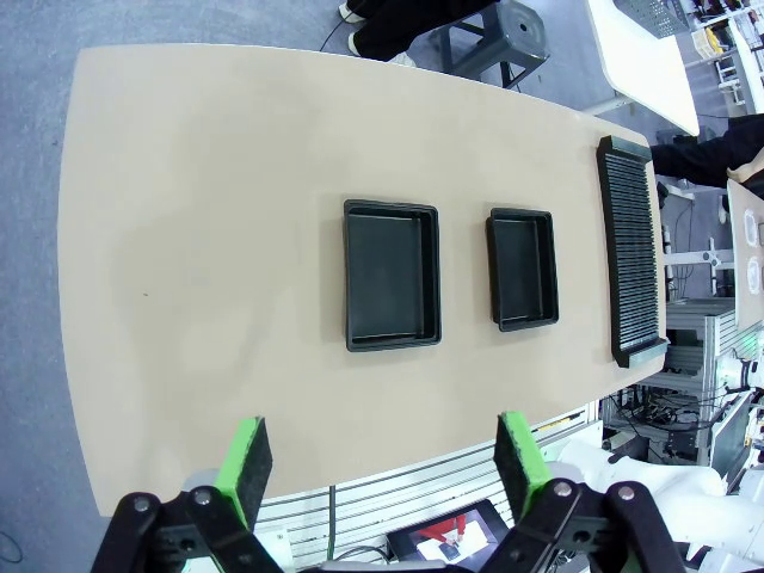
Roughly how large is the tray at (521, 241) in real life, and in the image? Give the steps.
True span: about 18.9 cm
Edges: (518, 210), (526, 328)
Span in pixels = sqrt((526 - 518)^2 + (328 - 210)^2) = 118 px
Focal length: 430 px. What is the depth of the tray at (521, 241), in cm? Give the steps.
Depth = focal length * true span / span in pixels = 430 * 18.9 / 118 = 68.9 cm
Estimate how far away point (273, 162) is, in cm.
51.3
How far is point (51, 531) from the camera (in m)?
0.986
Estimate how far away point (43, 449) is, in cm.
100.3
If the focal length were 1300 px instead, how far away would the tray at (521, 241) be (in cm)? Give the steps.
Depth = focal length * true span / span in pixels = 1300 * 18.9 / 118 = 208.2 cm
